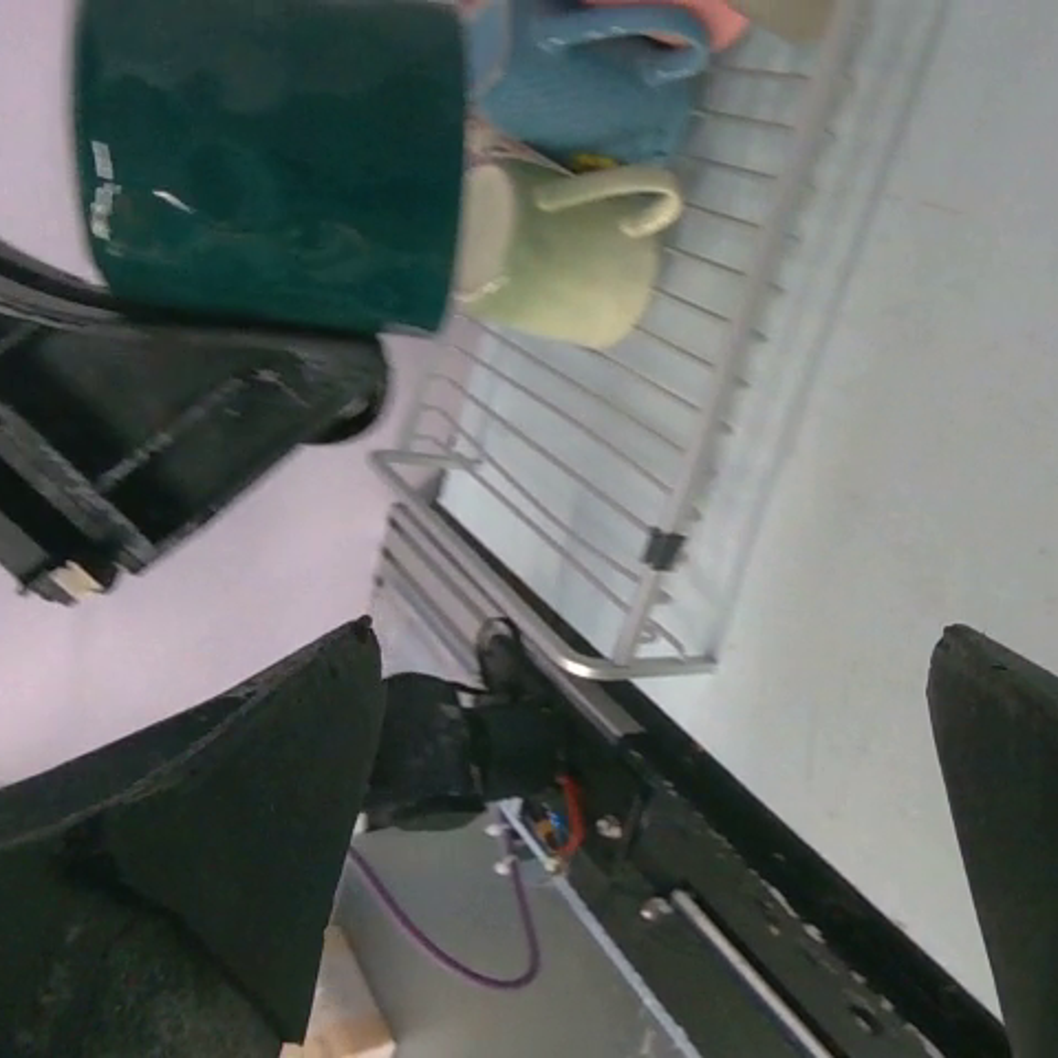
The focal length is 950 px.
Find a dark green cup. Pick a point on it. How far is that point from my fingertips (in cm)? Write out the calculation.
Where the fingertips would meet: pixel (655, 638), depth ≈ 14.9 cm
Dark green cup: pixel (263, 109), depth ≈ 21.2 cm
Ahead = object depth - fingertip depth = 21.2 - 14.9 = 6.3 cm
Right of the fingertips ≈ -8.9 cm
Down from the fingertips ≈ -11.1 cm
Distance = √(ahead² + right² + down²) = √(6.3² + (-8.9)² + (-11.1)²) = 15.6 cm
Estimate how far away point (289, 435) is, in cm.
26.4
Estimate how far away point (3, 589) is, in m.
0.69
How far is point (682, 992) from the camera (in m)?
0.55
